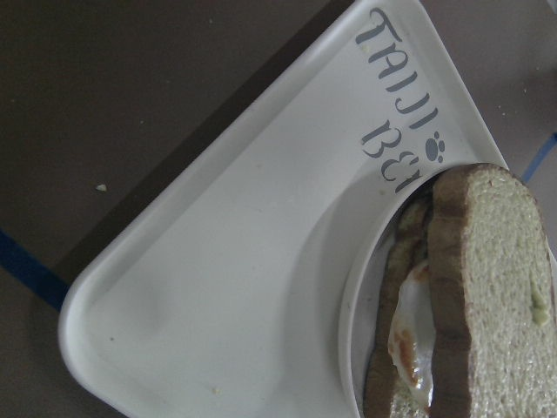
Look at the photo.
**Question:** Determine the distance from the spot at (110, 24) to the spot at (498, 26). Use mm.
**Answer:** Around 276 mm, point to point.

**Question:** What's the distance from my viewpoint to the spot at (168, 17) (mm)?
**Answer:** Estimated at 175 mm.

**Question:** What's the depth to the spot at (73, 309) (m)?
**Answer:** I'd say 0.156 m.

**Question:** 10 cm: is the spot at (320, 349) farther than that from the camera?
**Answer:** yep

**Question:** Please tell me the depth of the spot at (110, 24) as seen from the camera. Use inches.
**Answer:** Somewhere near 6.4 in.

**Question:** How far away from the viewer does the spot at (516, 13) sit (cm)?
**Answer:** Roughly 31.3 cm from the viewpoint.

